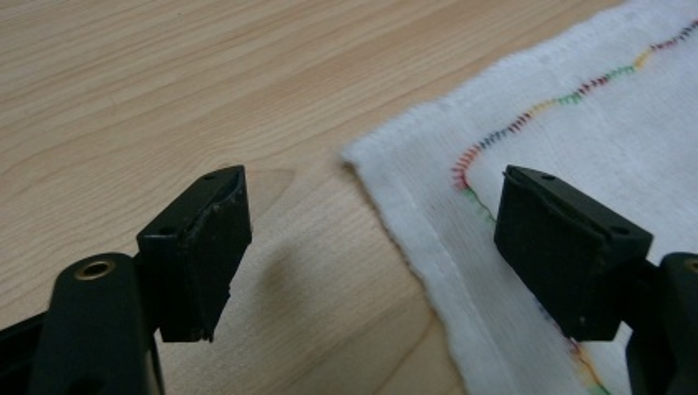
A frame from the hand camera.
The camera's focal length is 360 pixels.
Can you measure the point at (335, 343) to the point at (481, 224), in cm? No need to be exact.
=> It comes to 6 cm.
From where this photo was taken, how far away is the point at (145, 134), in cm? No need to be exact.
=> 14 cm.
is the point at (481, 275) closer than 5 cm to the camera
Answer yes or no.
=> no
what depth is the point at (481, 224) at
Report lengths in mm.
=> 117 mm from the camera.
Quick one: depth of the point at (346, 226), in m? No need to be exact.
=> About 0.12 m from the camera.
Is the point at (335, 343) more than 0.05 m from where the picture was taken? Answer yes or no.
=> yes
